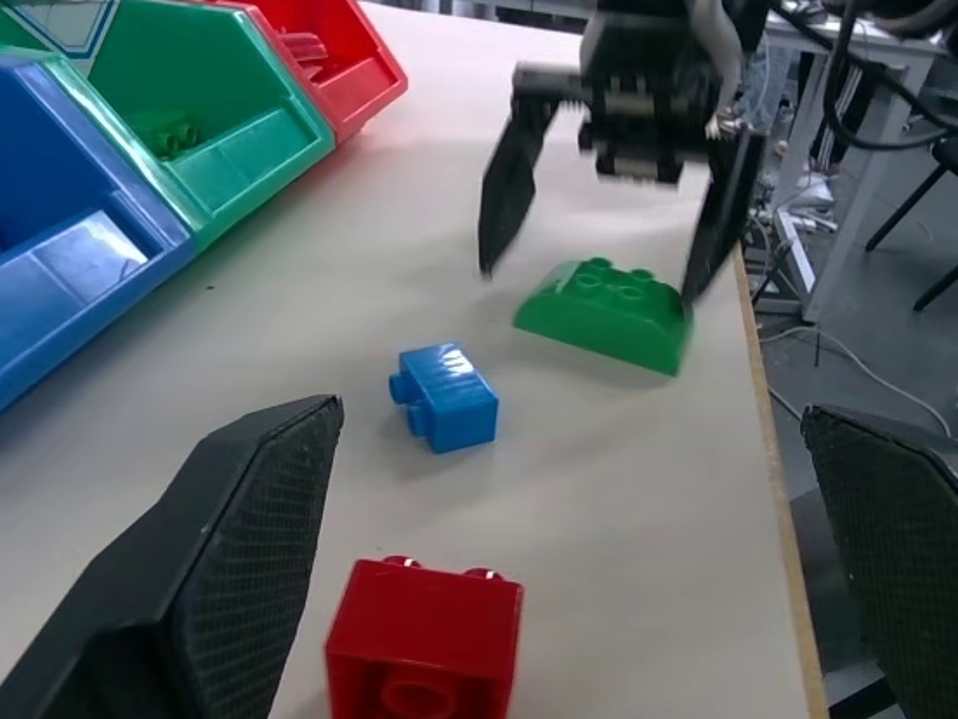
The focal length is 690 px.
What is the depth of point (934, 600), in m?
0.071
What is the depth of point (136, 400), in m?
0.200
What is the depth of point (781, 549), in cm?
17.8
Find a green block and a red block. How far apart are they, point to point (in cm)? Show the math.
Green block: at (625, 316), depth ≈ 23.7 cm
Red block: at (420, 643), depth ≈ 11.4 cm
Offset across the image ≈ 8.4 cm
Depth offset = 23.7 − 11.4 = 12.3 cm
Distance = √(offset across the image² + depth offset²) = √(8.4² + 12.3²) = 14.9 cm
